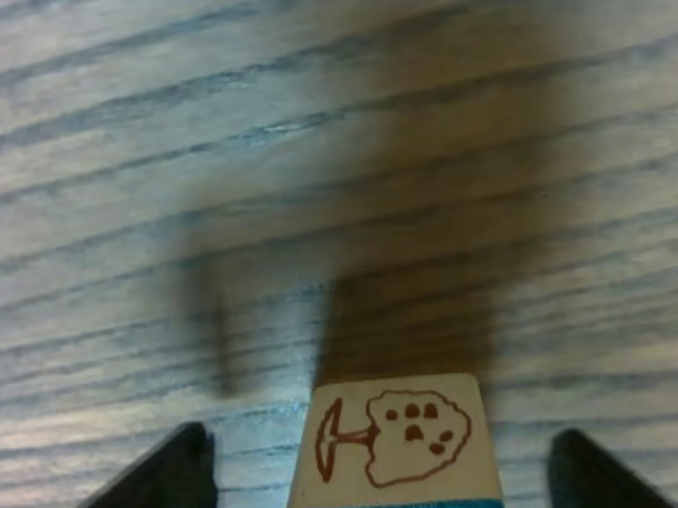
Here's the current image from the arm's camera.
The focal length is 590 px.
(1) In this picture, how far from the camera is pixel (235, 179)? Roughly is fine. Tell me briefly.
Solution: It's about 9 centimetres away.
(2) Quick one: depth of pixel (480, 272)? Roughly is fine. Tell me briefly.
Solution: Looks like 10 centimetres.
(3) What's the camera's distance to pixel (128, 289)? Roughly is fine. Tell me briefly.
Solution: Estimated at 10 centimetres.
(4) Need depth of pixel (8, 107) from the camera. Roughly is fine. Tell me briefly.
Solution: The camera is 9 centimetres from pixel (8, 107).
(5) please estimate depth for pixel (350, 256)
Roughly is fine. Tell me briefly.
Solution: I'd say 10 centimetres.
